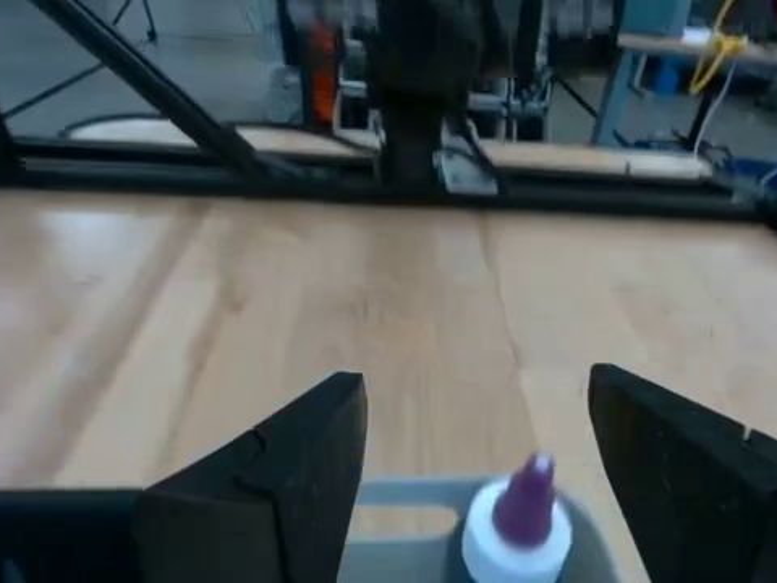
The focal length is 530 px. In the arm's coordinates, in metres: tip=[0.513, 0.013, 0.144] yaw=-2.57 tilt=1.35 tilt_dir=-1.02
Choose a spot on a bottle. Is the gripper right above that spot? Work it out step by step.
Bottle: pixel (515, 549)
Going straight down, the gripper lands at: (457, 523)
Offset right in the picture ≈ 0.014 m
Offset up in the picture ≈ -0.006 m
Picture right, in the arm's axes = (cos(yaw), sin(yaw)) = (cos(-2.57), sin(-2.57)) = (-0.841, -0.541)
Picture up, in the arm's axes = (-sin(yaw), cos(yaw)) = (0.541, -0.841)
Move = offset right × picture right + offset up × picture up = 0.014 × (-0.841, -0.541) + (-0.006) × (0.541, -0.841) = (-0.015, -0.003) m
Target = tip + move = (0.513, 0.013) + (-0.015, -0.003) = (0.498, 0.010) m
Length of the move = √((-0.015)² + (-0.003)²) = 0.015 m
Lined up (within 0.02 m)? 0.015 < 0.02, so yes
